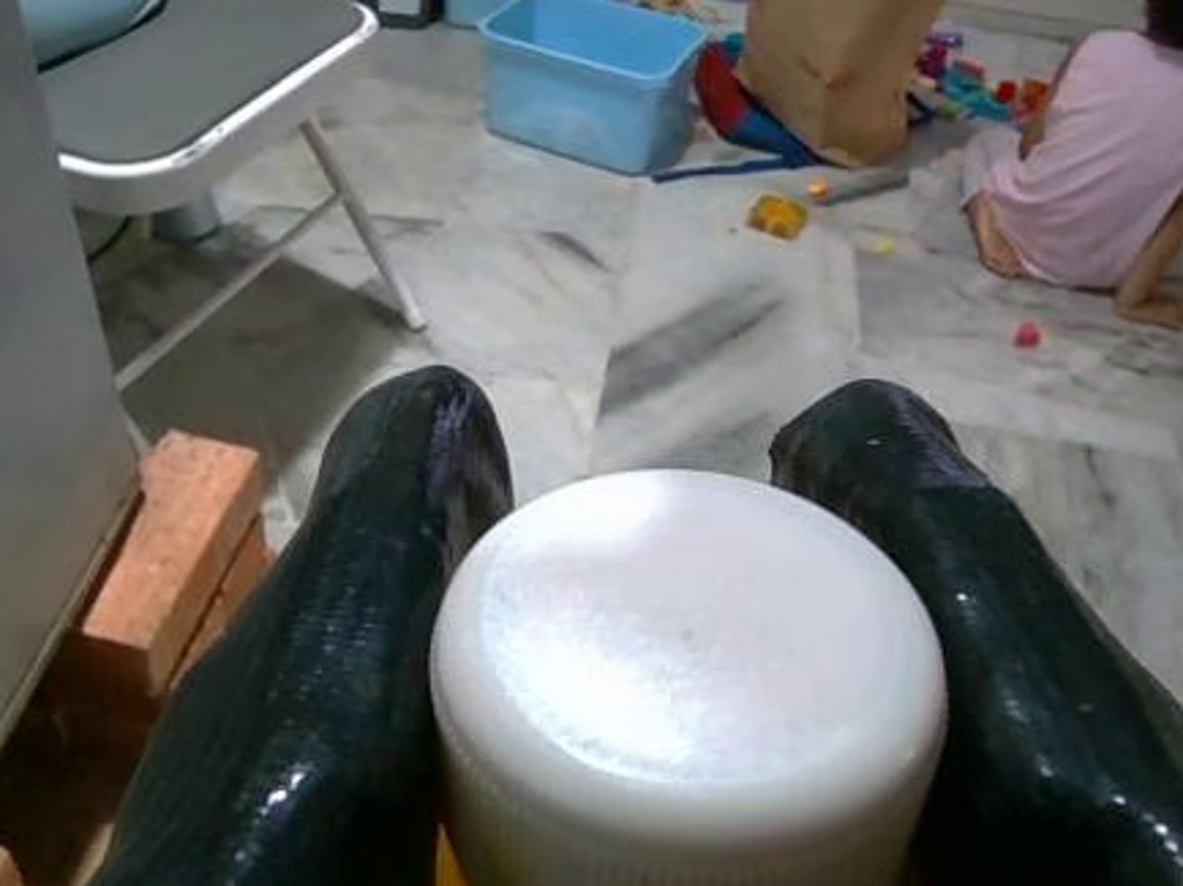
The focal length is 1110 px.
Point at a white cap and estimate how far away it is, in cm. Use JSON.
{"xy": [688, 699], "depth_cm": 6.0}
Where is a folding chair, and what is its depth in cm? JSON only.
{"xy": [203, 64], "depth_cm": 96.7}
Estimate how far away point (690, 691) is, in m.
0.060
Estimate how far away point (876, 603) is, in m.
0.065
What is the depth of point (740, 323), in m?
1.402
